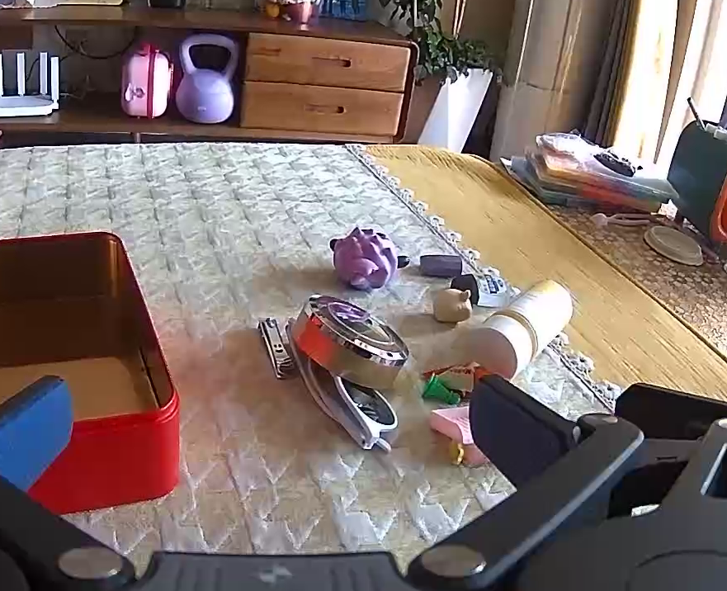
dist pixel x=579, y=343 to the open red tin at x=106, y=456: 379 millimetres
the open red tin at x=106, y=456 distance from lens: 263 millimetres
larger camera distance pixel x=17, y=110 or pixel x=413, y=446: pixel x=17, y=110
